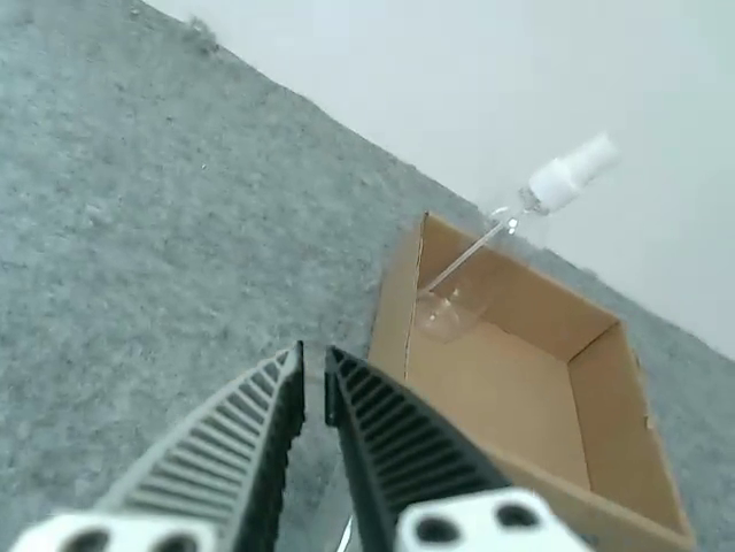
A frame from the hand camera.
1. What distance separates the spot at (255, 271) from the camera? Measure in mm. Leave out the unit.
247
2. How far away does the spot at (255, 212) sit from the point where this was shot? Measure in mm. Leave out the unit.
272
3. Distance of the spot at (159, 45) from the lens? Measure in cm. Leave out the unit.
32.7
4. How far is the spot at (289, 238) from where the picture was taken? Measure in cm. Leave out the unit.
27.0
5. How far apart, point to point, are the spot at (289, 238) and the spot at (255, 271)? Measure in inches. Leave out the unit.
1.2
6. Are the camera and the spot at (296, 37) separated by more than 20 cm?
yes
